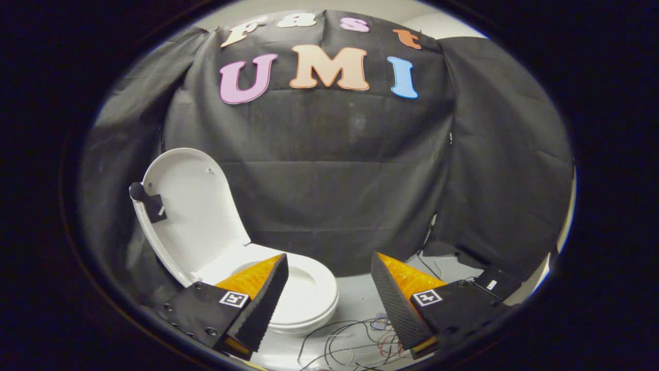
distance from camera to pixel x=455, y=113: 0.75 m
pixel x=245, y=108 z distance from camera: 0.59 m
lens-to-pixel x=359, y=299 distance: 0.64 m
sensor-to-pixel x=322, y=239 distance: 0.83 m
pixel x=387, y=250 z distance from camera: 0.89 m
